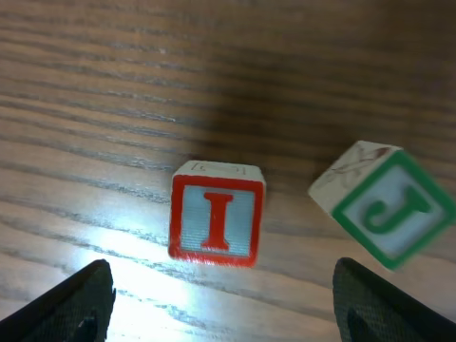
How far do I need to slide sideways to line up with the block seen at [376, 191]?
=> 49 millimeters to the right
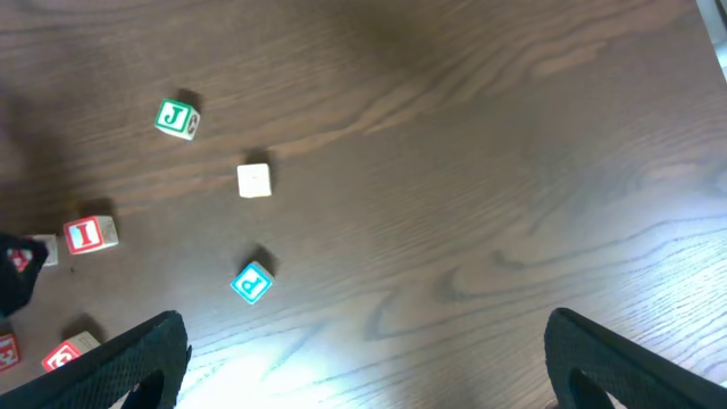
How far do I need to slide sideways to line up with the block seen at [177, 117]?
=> 184 millimeters to the left
